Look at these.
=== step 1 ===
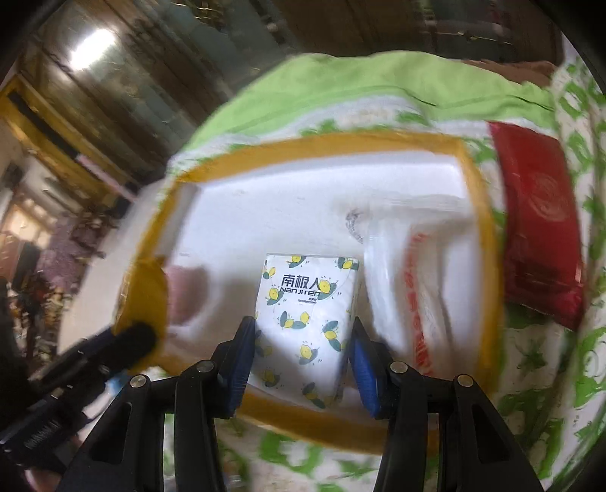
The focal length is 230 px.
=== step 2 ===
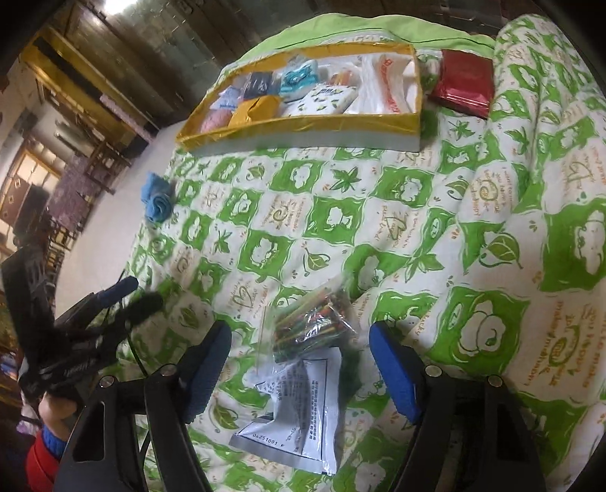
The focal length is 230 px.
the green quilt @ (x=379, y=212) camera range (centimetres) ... 15.6
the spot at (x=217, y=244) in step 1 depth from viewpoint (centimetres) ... 21.4
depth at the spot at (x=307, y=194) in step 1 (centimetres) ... 18.8
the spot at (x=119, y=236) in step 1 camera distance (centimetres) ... 182.3
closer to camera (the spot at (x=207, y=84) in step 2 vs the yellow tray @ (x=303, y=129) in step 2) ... yellow tray @ (x=303, y=129) in step 2
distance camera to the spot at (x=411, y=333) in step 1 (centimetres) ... 8.9
